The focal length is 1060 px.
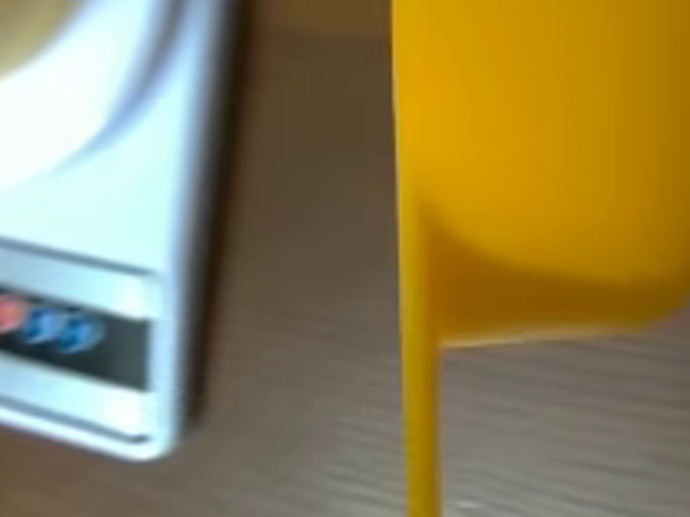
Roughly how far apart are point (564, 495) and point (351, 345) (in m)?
0.08

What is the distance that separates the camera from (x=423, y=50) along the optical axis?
0.299ft

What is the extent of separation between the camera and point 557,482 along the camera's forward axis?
0.30 meters

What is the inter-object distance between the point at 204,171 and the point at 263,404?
2.92 inches

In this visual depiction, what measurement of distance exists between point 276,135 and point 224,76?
0.077 feet

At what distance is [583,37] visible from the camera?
93 mm

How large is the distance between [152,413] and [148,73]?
103 millimetres

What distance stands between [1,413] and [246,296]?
94 mm

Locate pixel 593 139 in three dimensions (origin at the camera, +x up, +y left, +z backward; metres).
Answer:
(0.011, -0.022, -0.094)

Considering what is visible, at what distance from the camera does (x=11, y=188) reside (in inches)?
13.29

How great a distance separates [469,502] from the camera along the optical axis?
1.011ft

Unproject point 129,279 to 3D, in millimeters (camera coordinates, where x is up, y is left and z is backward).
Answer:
(-6, 64, -324)

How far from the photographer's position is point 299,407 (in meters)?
0.33

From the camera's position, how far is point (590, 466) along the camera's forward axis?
29.3 centimetres

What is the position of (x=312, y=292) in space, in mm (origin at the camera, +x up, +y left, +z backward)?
(-10, 9, -324)

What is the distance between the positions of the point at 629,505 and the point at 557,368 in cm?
4.3

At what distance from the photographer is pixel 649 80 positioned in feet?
0.31

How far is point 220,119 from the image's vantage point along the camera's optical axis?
330 mm
